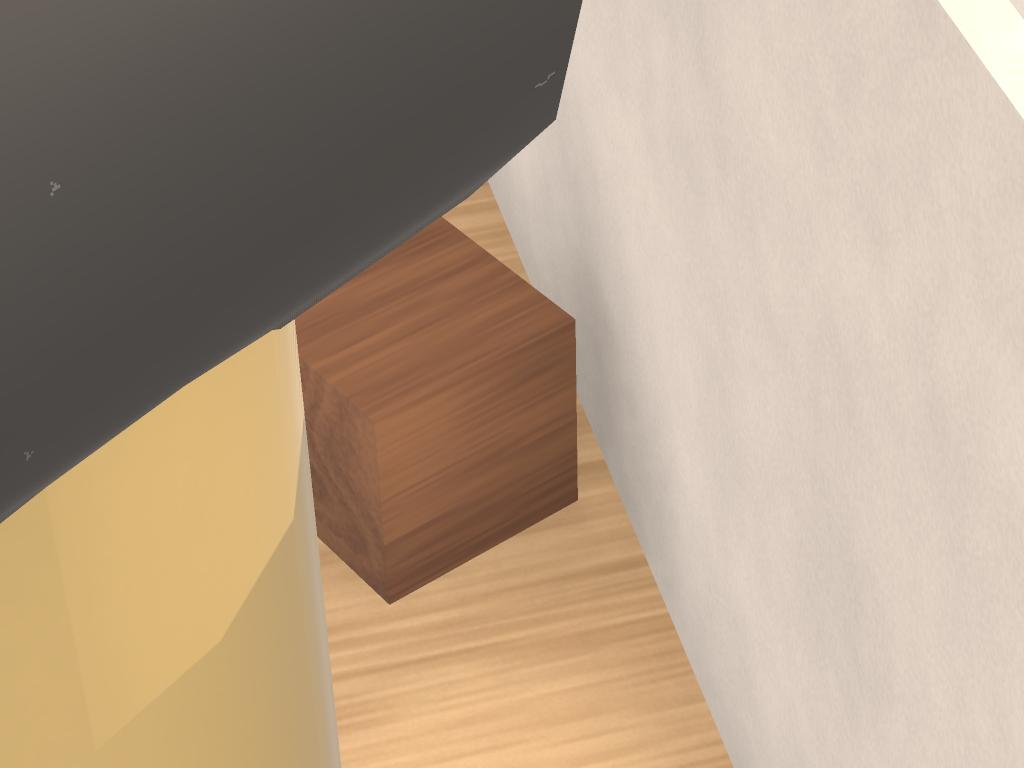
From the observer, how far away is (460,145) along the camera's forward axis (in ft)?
0.727

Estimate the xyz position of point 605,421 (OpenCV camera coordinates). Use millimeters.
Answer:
(17, 7, 452)

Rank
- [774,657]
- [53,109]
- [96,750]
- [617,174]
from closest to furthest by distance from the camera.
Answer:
[53,109] → [96,750] → [774,657] → [617,174]

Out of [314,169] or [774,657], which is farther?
[774,657]

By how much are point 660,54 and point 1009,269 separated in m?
0.127

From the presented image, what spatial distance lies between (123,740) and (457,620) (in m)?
0.196

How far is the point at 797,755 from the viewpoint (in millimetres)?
362

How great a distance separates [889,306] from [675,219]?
92mm

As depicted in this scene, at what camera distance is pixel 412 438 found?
0.413 meters

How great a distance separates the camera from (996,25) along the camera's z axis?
0.825ft

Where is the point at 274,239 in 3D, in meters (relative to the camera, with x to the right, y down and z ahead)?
(-0.019, -0.012, 0.205)

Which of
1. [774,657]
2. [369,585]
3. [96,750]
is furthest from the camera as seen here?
[369,585]

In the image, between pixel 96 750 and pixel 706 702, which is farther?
pixel 706 702

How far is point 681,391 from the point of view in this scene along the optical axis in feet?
1.285

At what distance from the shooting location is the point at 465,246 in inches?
17.32

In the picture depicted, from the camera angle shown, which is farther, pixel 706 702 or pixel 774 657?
pixel 706 702

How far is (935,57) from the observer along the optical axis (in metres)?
0.259

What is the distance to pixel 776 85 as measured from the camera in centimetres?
31.5

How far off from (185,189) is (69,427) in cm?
2.1

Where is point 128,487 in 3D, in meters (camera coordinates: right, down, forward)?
(-0.033, 0.009, 0.218)

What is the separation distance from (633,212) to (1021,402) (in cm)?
15.5

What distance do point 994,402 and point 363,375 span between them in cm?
17.1

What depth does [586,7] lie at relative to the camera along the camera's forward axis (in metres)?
0.409
